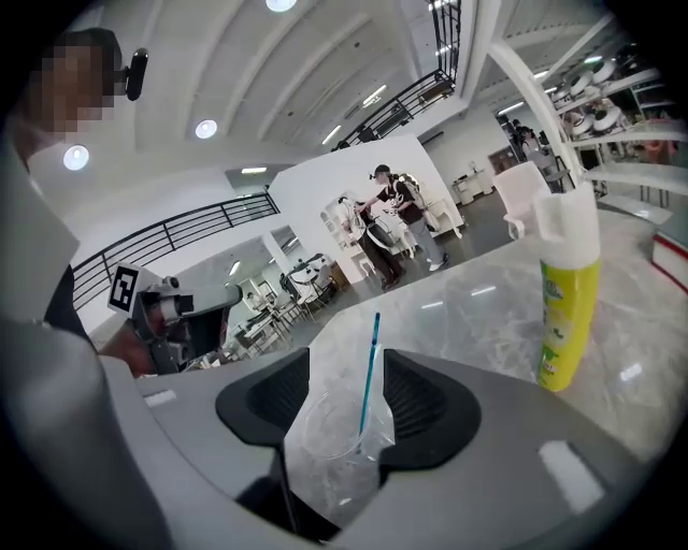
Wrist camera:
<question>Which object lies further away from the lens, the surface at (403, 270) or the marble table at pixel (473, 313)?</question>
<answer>Probably the surface at (403, 270).</answer>
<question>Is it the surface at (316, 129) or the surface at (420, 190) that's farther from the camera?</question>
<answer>That would be the surface at (316, 129).</answer>
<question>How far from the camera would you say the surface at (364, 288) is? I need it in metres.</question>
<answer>Somewhere near 3.22 m.</answer>
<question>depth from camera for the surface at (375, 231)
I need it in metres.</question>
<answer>Somewhere near 2.40 m.</answer>
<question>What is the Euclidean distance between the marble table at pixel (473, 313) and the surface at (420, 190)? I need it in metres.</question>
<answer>I get 3.11 m.</answer>
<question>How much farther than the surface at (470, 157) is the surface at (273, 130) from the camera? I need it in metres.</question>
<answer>Estimated 1.19 m.</answer>
